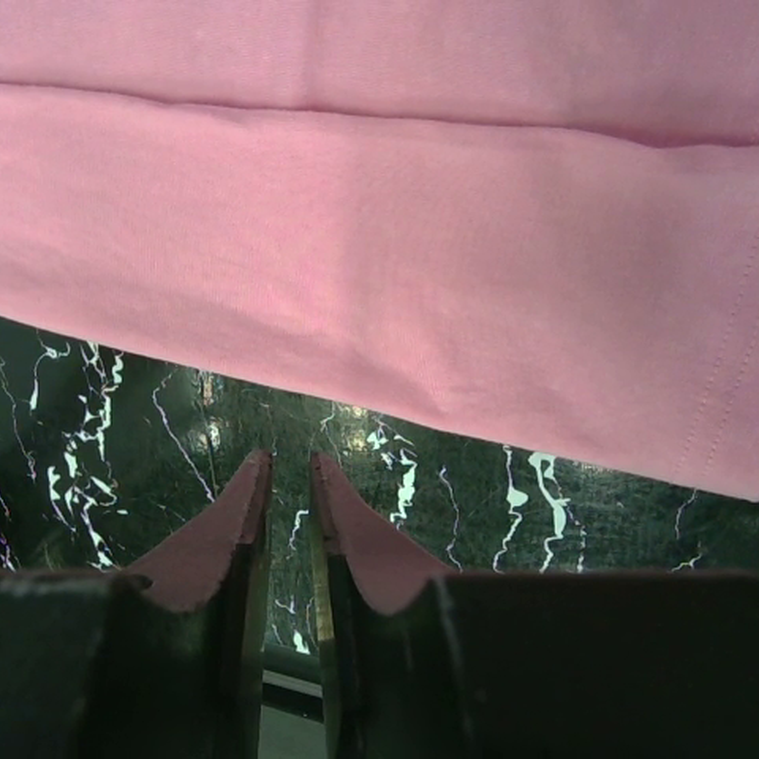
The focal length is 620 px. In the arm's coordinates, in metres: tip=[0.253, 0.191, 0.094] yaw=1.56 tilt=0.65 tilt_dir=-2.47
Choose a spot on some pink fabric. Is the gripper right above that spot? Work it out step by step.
Pink fabric: pixel (490, 220)
Where the gripper would land: (389, 364)
Error right in the image ≈ 0.029 m
Error up in the image ≈ 0.050 m
Image right, in the arm's axes = (cos(yaw), sin(yaw)) = (cos(1.56), sin(1.56)) = (0.011, 1.000)
Image up, in the arm's axes = (-sin(yaw), cos(yaw)) = (-1.000, 0.011)
Move = error right × image right + error up × image up = 0.029 × (0.011, 1.000) + 0.050 × (-1.000, 0.011) = (-0.050, 0.030) m
Target = tip + move = (0.253, 0.191) + (-0.050, 0.030) = (0.203, 0.221) m
Distance to move = √((-0.050)² + 0.030²) = 0.058 m
Lined up (within 0.02 m)? 0.058 ≥ 0.02, so no
